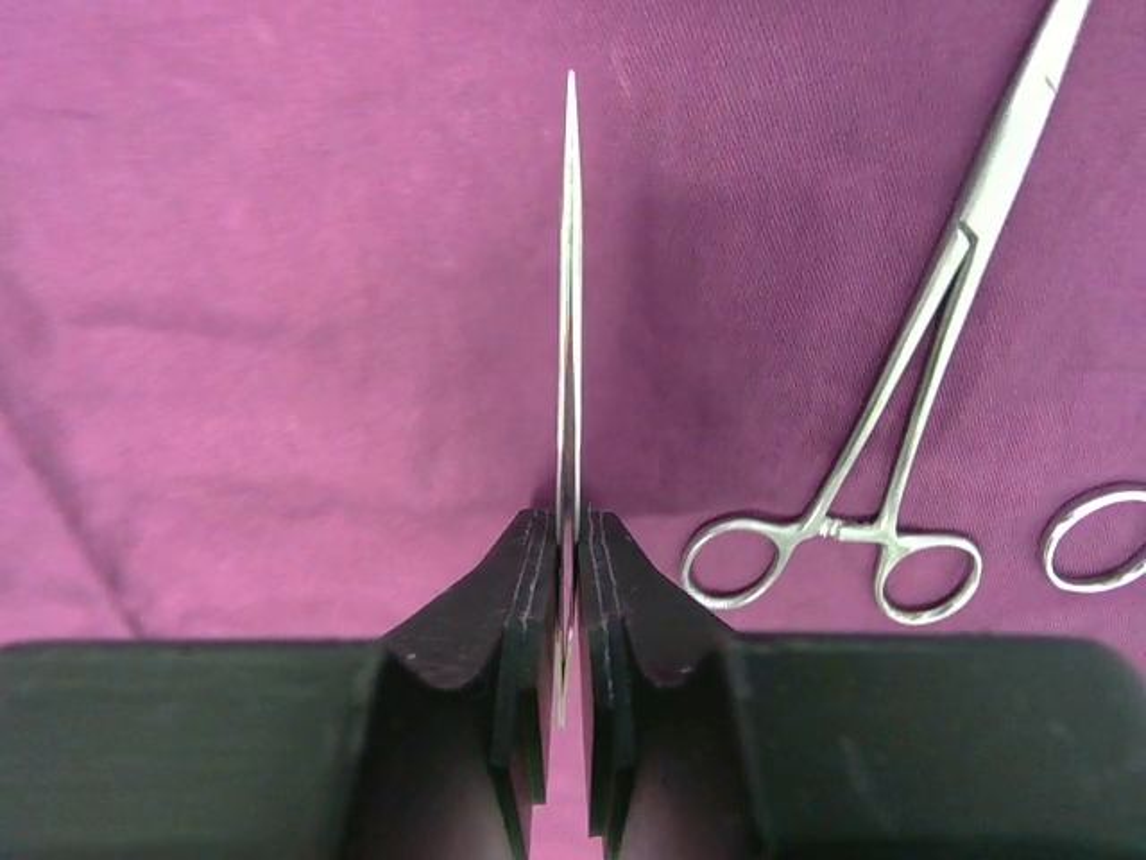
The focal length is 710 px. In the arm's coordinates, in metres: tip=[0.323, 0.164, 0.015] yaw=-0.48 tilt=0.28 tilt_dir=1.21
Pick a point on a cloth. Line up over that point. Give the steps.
Cloth: at (280, 214)
Spot straight below the gripper: (556, 500)
Offset right in the picture ≈ -0.048 m
Offset up in the picture ≈ 0.061 m
Picture right, in the arm's axes = (cos(yaw), sin(yaw)) = (cos(-0.48), sin(-0.48)) = (0.887, -0.462)
Picture up, in the arm's axes = (-sin(yaw), cos(yaw)) = (0.462, 0.887)
Move = offset right × picture right + offset up × picture up = -0.048 × (0.887, -0.462) + 0.061 × (0.462, 0.887) = (-0.014, 0.076) m
Goal = tip + move = (0.323, 0.164) + (-0.014, 0.076) = (0.309, 0.240) m
Length of the move = √((-0.014)² + 0.076²) = 0.077 m
Lined up to begin with (within 0.02 m)? 0.077 ≥ 0.02, so no
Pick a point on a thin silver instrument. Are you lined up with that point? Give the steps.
Thin silver instrument: at (964, 249)
Spot straight below the gripper: (556, 500)
Offset right in the picture ≈ 0.071 m
Offset up in the picture ≈ 0.057 m
Picture right, in the arm's axes = (cos(yaw), sin(yaw)) = (cos(-0.48), sin(-0.48)) = (0.887, -0.462)
Picture up, in the arm's axes = (-sin(yaw), cos(yaw)) = (0.462, 0.887)
Move = offset right × picture right + offset up × picture up = 0.071 × (0.887, -0.462) + 0.057 × (0.462, 0.887) = (0.089, 0.018) m
Goal = tip + move = (0.323, 0.164) + (0.089, 0.018) = (0.412, 0.182) m
Length of the move = √(0.089² + 0.018²) = 0.091 m
Lined up (within 0.02 m)? 0.091 ≥ 0.02, so no
